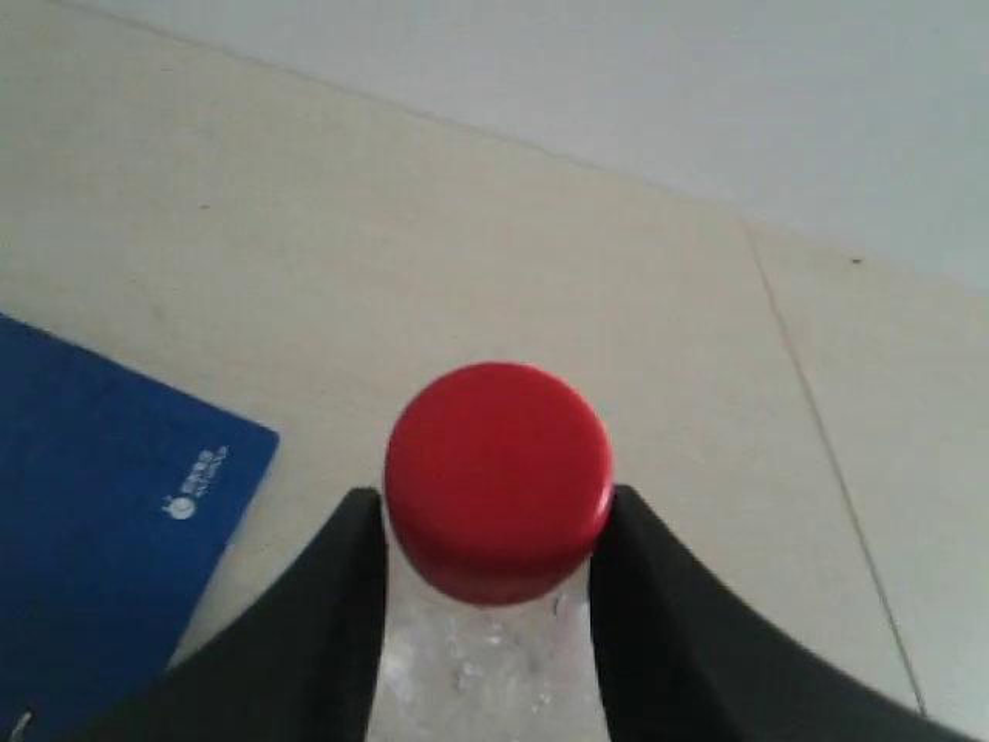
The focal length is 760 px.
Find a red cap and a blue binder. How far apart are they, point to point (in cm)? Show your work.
Red cap: at (499, 455), depth ~ 10.3 cm
Blue binder: at (129, 478), depth ~ 30.0 cm
Offset in the image plane ~ 14.8 cm
Depth offset = 30.0 - 10.3 = 19.7 cm
Straight-line distance = sqrt(offset in the image plane**2 + depth offset**2) = sqrt(14.8**2 + 19.7**2) = 24.6 cm
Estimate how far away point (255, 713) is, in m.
0.06
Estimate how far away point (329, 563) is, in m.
0.09
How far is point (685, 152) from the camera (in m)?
0.58
